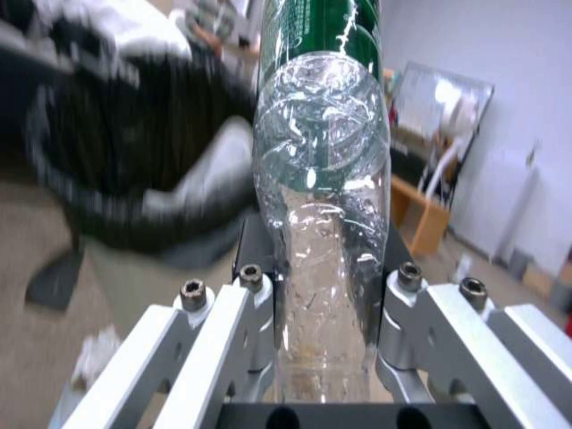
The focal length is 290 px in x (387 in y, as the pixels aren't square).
less depth (pixel [25, 343] vs pixel [399, 215]): pixel [25, 343]
depth to pixel [508, 53] (m): 3.98
farther-by pixel [482, 93] vs pixel [566, 287] (m): 1.04
d(pixel [508, 53], pixel [25, 343]) (m): 5.28
depth of pixel [398, 125] (m): 3.27
